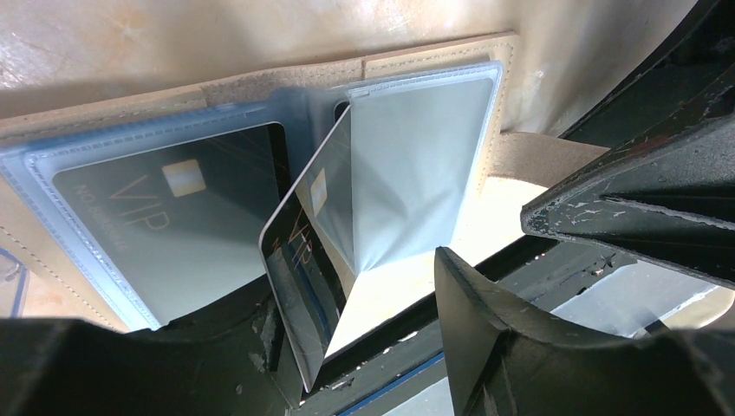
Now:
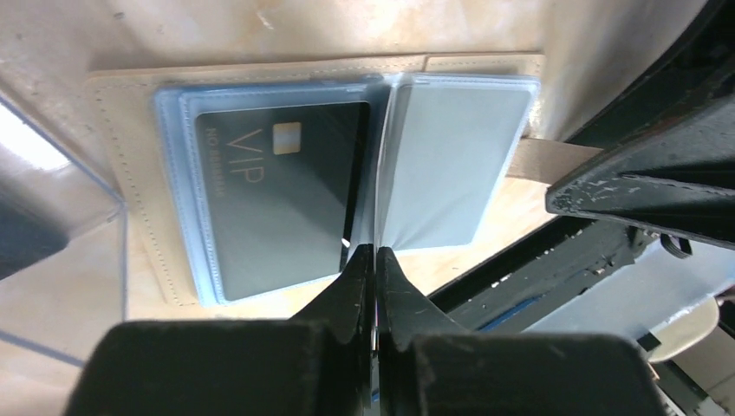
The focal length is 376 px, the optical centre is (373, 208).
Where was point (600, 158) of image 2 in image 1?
[579, 177]
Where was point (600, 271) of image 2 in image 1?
[598, 272]
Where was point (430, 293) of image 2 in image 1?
[408, 306]
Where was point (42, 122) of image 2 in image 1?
out of view
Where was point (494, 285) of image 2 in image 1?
hidden
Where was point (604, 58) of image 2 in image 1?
[589, 53]
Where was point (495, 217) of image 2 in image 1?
[472, 229]
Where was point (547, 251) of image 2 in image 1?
[537, 257]
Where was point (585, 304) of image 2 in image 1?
[585, 302]
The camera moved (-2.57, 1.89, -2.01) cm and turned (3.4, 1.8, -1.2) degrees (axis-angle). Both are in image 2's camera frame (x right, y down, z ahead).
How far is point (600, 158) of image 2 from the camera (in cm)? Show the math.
In image 1: (579, 177)
Lens distortion: small
Without the rotation = (579, 177) rotated by (-3.4, -1.8, 1.2) degrees = (564, 204)
Parallax in y = 204 - 158 = 46 px
Pixels from centre = 204 - 208 = -4 px
Depth = (focal length × move down - pixels from centre × move ahead) / parallax = (376 × 1.89 - (-4) × (-2.01)) / 46 = (710.64 - 8.04) / 46 = 702.6 / 46 = 15.3 cm
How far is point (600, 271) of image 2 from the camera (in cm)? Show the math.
In image 1: (598, 272)
Lens distortion: small
Without the rotation = (598, 272) rotated by (-3.4, -1.8, 1.2) degrees = (583, 298)
Parallax in y = 298 - 271 = 27 px
Pixels from centre = 298 - 208 = 90 px
Depth = (focal length × move down - pixels from centre × move ahead) / parallax = (376 × 1.89 - 90 × (-2.01)) / 27 = (710.64 - (-180.9)) / 27 = 891.54 / 27 = 33.0 cm
